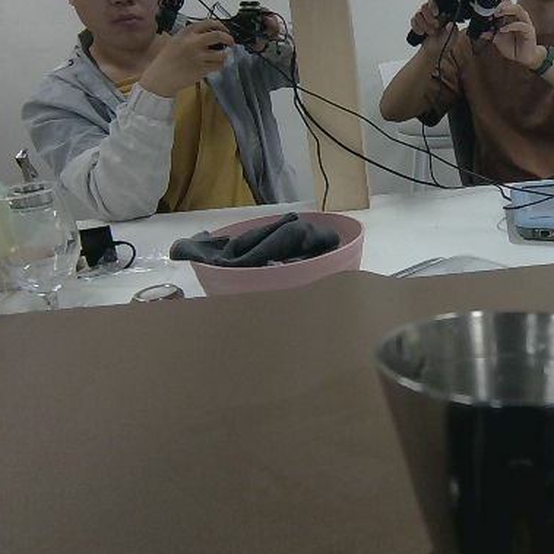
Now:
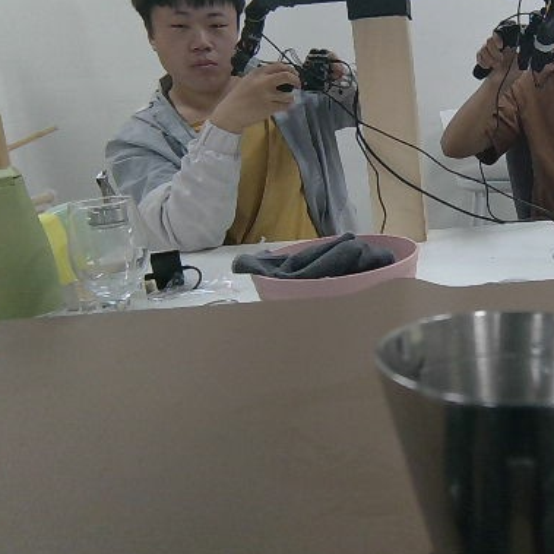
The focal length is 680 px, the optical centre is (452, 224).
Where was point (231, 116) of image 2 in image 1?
[162, 79]
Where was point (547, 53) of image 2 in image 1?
[486, 18]
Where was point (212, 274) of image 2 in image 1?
[147, 249]
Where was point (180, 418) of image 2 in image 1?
[126, 443]
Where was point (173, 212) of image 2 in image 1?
[101, 180]
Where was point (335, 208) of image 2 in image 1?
[272, 171]
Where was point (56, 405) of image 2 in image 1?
out of view
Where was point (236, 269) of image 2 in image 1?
[174, 255]
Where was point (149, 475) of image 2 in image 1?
[98, 514]
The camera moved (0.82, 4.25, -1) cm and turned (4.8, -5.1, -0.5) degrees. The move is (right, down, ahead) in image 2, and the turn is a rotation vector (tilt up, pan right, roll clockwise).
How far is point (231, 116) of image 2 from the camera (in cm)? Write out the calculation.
Match in image 1: (162, 79)
Lens distortion: small
With the camera's turn undone = (162, 79) rotated by (-4.8, 5.1, 0.5) degrees = (236, 139)
Disparity in y = 139 - 116 = 23 px
Pixels from centre = 139 - 224 = -85 px
Depth = (focal length × move down - pixels from centre × move ahead) / disparity = (680 × 4.25 - (-85) × (-1)) / 23 = (2890 - 85) / 23 = 2805 / 23 = 122.0 cm
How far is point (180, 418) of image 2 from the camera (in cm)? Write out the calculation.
Match in image 1: (126, 443)
Lens distortion: small
With the camera's turn undone = (126, 443) rotated by (-4.8, 5.1, 0.5) degrees = (187, 495)
Disparity in y = 495 - 418 = 77 px
Pixels from centre = 495 - 224 = 271 px
Depth = (focal length × move down - pixels from centre × move ahead) / disparity = (680 × 4.25 - 271 × (-1)) / 77 = (2890 - (-271)) / 77 = 3161 / 77 = 41.1 cm
